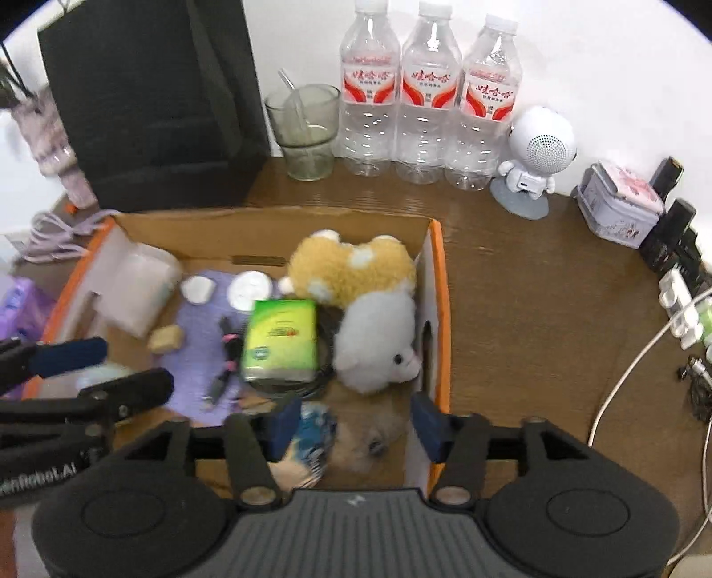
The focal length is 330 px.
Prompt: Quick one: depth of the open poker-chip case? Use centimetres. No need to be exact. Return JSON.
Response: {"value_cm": null}

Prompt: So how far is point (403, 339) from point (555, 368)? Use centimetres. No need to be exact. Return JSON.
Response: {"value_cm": 15}

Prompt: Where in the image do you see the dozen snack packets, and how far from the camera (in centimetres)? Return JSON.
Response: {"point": null, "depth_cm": null}

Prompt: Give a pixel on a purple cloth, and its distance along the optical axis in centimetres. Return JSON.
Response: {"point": [196, 347], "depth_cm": 26}

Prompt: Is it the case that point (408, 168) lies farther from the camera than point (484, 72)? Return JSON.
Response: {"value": true}

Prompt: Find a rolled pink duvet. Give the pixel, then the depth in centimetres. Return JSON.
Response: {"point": null, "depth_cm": null}

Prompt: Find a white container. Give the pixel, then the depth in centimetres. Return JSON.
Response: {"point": [134, 285], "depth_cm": 26}

